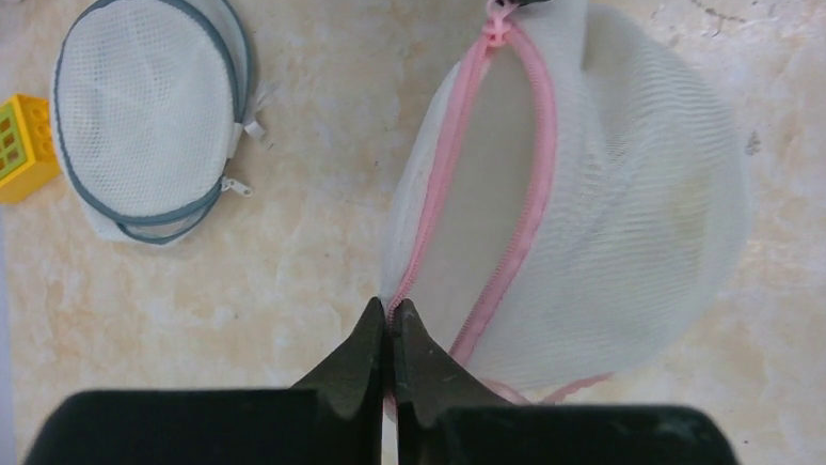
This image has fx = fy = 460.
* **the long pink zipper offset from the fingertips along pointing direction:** 5.2 centimeters
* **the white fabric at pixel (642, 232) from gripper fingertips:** 10.0 centimeters
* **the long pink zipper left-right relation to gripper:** right
